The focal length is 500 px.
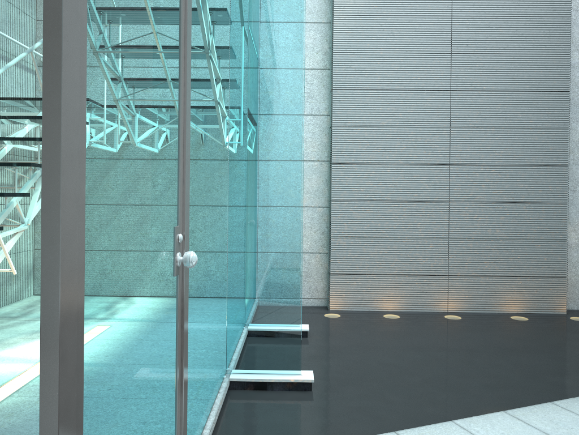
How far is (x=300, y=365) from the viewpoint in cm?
252

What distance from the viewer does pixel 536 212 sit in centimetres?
421

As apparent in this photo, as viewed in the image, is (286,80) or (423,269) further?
(423,269)

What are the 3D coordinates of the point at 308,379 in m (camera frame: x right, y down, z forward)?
(0.09, 0.88, 2.46)

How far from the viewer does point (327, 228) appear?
441cm

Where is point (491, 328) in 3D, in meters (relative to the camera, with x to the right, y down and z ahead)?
(1.49, 0.95, 3.70)

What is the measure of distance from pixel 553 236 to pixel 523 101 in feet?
3.79

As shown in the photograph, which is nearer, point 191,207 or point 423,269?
point 191,207

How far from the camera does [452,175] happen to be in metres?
4.20

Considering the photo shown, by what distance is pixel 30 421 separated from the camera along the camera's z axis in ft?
6.47

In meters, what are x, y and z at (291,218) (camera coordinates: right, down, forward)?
(0.01, 0.09, 2.52)

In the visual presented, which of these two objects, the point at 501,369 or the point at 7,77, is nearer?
the point at 501,369

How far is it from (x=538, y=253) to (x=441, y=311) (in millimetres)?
937

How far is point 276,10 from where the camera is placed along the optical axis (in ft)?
8.24

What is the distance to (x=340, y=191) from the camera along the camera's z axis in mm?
4228

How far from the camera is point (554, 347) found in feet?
10.7

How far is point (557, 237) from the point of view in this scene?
166 inches

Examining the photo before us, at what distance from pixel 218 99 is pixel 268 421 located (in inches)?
54.9

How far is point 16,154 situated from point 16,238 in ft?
5.95

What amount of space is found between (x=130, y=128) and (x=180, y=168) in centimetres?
44

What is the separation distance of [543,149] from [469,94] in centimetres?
78

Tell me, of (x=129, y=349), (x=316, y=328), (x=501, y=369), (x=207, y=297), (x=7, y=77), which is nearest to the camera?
(x=129, y=349)

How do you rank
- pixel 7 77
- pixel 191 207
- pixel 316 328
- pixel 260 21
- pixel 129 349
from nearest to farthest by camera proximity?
pixel 129 349, pixel 191 207, pixel 260 21, pixel 316 328, pixel 7 77
